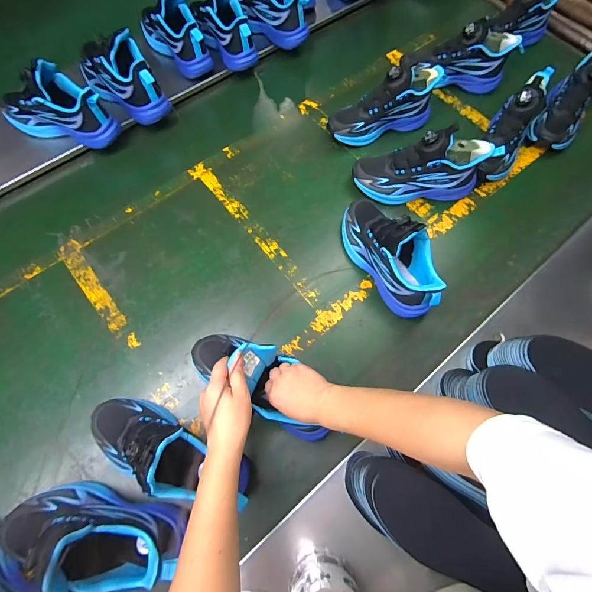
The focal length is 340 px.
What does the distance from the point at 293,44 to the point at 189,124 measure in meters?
0.314

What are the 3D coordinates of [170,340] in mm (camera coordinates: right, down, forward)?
(-212, 74, 571)

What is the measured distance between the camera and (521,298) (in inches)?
23.66

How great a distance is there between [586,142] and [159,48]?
3.294ft

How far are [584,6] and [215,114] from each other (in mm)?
1082

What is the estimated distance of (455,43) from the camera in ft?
2.570

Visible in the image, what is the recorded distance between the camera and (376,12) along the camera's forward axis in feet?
3.298

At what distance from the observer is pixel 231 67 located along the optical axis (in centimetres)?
76.5

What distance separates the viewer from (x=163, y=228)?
643mm

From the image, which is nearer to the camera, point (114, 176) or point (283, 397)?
point (283, 397)

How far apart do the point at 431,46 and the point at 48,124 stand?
2.782 ft

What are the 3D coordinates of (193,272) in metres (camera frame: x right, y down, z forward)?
(-0.187, -0.043, 0.616)

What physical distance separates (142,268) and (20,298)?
214 mm

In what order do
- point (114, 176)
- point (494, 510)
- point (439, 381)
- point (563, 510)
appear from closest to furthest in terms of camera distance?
point (563, 510), point (494, 510), point (439, 381), point (114, 176)

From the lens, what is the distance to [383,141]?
2.486 feet

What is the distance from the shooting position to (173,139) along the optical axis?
80.1 cm

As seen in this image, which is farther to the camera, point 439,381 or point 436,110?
point 436,110

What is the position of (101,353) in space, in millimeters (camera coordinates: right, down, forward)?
(-319, 95, 555)

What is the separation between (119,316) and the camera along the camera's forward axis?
58.4cm

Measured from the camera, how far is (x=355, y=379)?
22.12 inches

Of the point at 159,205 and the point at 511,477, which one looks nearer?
the point at 511,477

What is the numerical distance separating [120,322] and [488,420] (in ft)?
1.814

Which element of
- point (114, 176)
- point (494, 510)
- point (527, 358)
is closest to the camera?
point (494, 510)
